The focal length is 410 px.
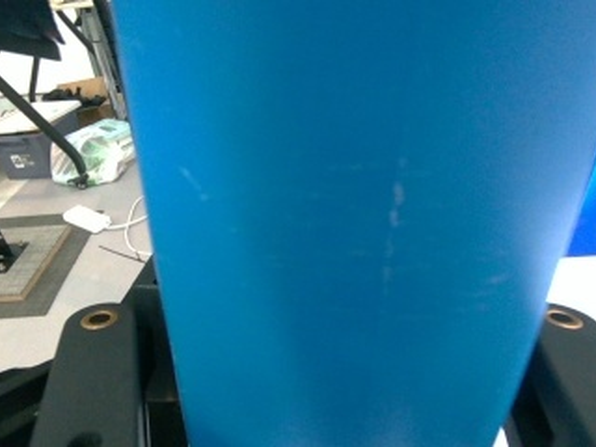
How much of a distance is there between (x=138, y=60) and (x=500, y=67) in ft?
0.107

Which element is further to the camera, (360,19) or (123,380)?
(123,380)

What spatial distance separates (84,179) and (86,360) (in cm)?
237.3

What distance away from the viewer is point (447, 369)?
0.185ft

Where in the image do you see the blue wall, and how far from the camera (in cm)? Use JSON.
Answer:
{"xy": [358, 213], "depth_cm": 4.3}

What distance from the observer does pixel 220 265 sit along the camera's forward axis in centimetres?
4.7

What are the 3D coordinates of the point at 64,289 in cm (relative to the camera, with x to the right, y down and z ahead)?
(-84.4, 23.9, 139.1)

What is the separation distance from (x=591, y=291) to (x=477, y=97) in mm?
371

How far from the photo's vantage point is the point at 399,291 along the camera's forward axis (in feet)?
0.160

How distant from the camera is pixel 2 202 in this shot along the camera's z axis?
197.0 cm

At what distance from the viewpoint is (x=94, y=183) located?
2.140 m

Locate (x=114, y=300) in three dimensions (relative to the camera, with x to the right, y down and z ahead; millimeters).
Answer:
(-634, 267, 1346)

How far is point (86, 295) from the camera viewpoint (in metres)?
1.365

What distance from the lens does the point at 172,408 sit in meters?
0.069

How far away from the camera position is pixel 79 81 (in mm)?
3178

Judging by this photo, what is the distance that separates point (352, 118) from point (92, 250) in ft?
5.815

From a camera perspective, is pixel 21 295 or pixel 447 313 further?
pixel 21 295

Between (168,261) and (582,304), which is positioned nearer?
(168,261)
